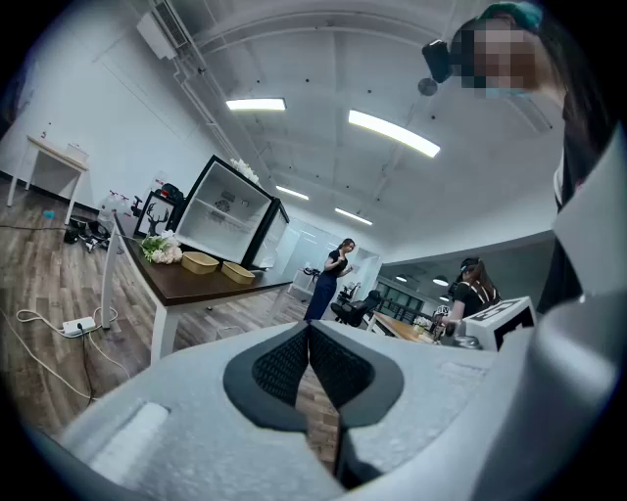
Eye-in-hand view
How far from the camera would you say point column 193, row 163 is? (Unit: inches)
about 100.7 inches
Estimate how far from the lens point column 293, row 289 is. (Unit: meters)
about 4.123 meters
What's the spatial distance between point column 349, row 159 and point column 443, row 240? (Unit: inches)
about 113.9 inches
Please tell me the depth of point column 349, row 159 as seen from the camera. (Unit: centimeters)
about 338.7 centimeters
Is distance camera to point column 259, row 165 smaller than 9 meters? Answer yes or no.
yes
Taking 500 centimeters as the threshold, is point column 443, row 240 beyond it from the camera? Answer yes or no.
no
